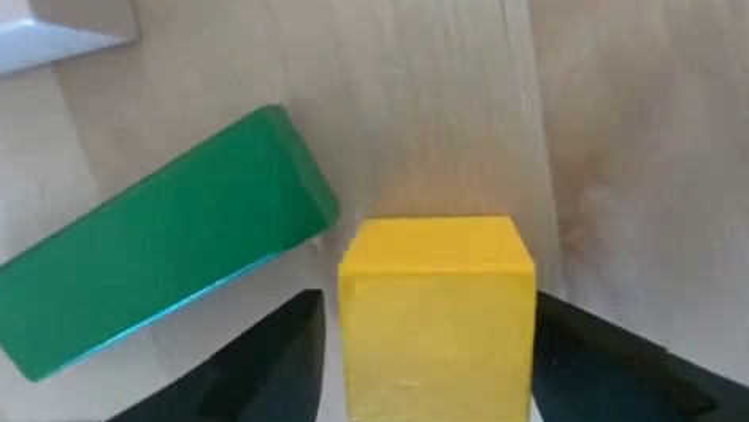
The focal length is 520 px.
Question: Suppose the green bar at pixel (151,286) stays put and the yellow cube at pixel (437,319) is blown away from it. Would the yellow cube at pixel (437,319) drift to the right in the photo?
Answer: yes

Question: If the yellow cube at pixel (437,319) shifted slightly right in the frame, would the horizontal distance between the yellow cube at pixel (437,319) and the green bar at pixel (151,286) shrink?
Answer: no

